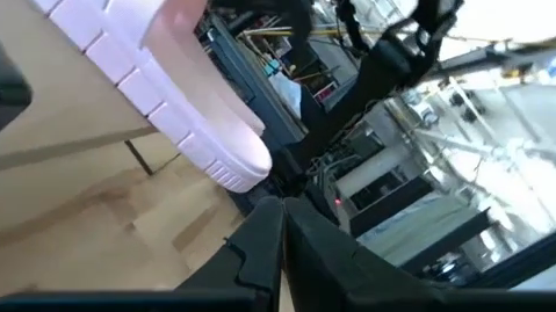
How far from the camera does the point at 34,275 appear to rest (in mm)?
249

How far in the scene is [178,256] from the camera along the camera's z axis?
0.430m

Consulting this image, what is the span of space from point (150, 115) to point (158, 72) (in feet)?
0.081

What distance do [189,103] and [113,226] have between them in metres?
0.220

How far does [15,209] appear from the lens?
0.269 m

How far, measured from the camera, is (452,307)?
36 mm

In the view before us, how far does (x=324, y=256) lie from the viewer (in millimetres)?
71

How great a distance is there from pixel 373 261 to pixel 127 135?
0.538ft

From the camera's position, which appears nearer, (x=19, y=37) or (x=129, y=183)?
(x=19, y=37)

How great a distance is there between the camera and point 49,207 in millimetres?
301

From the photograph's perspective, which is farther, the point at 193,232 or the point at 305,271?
the point at 193,232

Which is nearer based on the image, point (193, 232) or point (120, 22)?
point (120, 22)

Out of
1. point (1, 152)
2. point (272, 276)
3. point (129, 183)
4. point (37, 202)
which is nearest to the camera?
point (272, 276)

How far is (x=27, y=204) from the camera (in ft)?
0.924

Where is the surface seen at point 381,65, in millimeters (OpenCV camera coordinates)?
(153, -135, 571)

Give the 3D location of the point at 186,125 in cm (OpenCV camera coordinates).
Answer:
(-5.1, -1.7, 20.4)

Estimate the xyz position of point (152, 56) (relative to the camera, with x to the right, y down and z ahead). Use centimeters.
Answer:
(-6.6, -5.3, 19.2)

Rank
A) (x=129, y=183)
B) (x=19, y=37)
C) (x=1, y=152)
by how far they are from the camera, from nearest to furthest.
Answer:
(x=1, y=152)
(x=19, y=37)
(x=129, y=183)

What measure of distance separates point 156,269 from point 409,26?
1.519ft

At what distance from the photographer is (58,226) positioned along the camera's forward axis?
0.297m

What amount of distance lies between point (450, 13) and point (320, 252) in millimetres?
507

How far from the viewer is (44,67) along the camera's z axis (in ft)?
0.550

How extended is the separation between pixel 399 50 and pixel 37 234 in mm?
501
